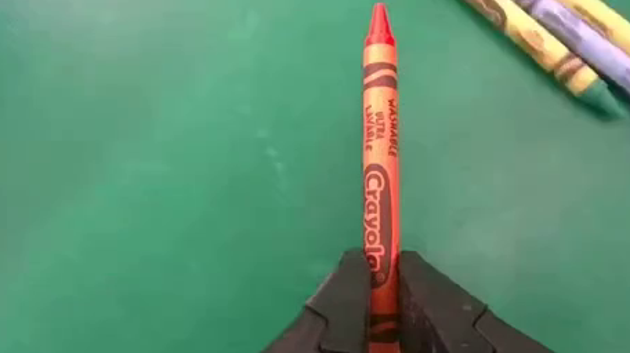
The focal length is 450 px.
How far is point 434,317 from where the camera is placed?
0.069 m

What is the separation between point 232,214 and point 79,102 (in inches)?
2.66

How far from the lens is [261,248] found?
0.467ft

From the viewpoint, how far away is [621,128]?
0.131m

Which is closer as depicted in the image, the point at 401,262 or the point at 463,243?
the point at 401,262

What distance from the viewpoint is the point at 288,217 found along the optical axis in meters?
0.142

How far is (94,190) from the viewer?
6.04 inches

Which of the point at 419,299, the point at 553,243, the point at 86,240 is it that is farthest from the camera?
the point at 86,240

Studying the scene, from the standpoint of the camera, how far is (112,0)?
16.4cm

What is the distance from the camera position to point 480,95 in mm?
140

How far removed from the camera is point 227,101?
152 millimetres

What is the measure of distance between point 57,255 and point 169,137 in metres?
0.054

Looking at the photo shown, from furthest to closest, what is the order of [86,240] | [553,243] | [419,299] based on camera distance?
[86,240] > [553,243] > [419,299]

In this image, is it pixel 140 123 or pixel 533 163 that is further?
pixel 140 123

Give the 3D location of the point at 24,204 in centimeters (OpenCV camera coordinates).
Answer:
(-9.8, 1.0, 15.6)

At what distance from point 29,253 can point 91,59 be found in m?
0.069

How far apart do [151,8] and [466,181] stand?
0.401ft

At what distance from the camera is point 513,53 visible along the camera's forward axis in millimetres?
140

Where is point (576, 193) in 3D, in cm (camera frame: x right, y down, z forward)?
(8.0, 0.5, 13.1)

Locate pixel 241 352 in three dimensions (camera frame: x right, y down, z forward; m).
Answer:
(-0.023, 0.055, 0.138)

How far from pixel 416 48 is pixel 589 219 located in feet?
0.247

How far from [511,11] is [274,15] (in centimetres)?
7.6

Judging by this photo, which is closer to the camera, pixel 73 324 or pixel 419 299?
pixel 419 299
